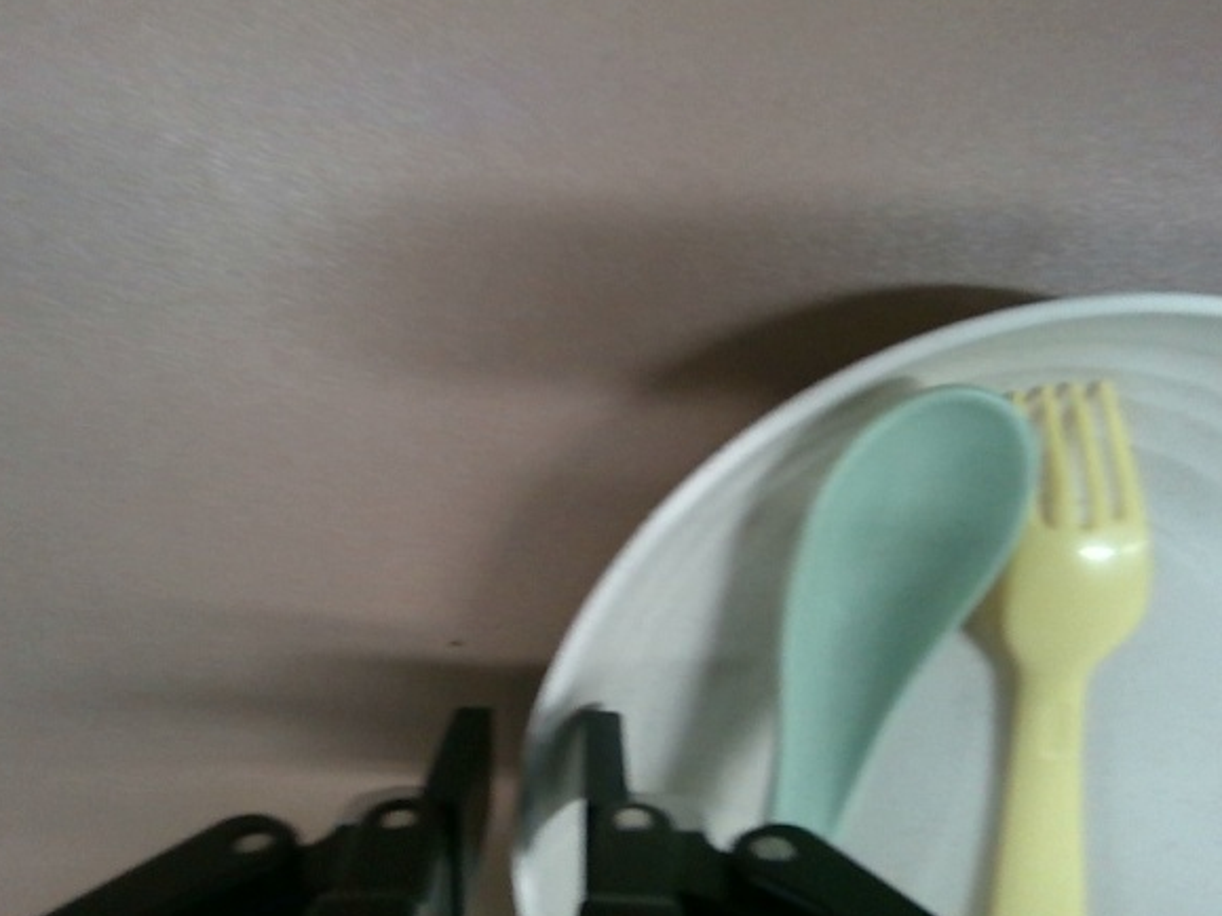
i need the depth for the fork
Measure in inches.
5.9 inches
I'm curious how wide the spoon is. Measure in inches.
1.3 inches
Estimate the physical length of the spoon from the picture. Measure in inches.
2.8 inches
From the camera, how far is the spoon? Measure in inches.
5.7 inches
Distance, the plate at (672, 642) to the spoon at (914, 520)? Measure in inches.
2.0 inches
